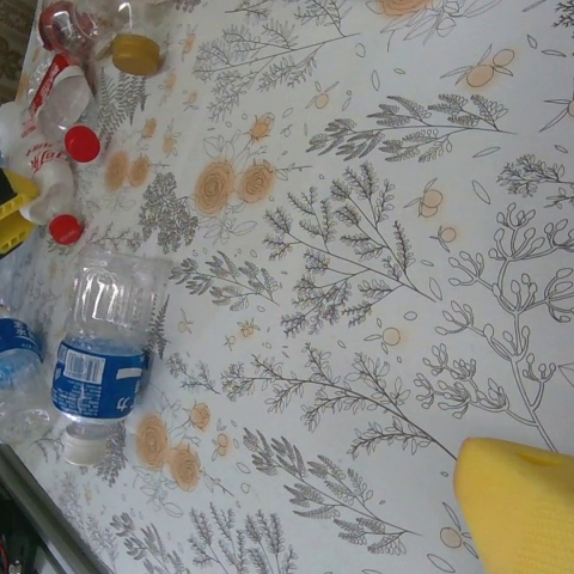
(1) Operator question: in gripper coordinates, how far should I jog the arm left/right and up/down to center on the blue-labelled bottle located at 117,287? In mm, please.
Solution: It's 88 mm left and 105 mm down.
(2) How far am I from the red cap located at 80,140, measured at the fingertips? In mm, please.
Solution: The gap is 411 mm.
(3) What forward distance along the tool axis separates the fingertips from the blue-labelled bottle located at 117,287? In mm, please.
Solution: Approx. 307 mm.
